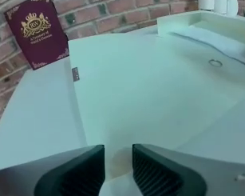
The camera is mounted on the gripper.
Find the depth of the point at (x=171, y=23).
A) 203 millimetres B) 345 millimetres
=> B
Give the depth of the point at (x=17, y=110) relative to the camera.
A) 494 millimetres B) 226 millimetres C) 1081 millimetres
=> B
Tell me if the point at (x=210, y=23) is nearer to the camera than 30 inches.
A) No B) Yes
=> B
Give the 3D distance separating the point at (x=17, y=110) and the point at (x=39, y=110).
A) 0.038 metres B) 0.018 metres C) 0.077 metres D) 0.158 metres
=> C
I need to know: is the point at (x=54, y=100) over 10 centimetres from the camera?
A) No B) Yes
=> B
